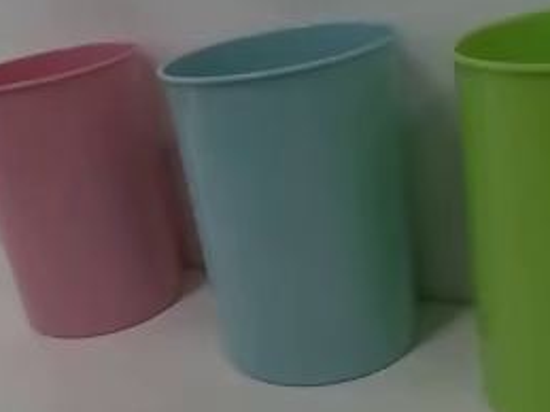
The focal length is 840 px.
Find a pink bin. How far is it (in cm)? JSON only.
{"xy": [77, 173], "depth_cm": 66.4}
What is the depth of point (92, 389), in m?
0.641
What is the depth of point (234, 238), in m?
0.560
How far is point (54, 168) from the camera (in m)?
0.659
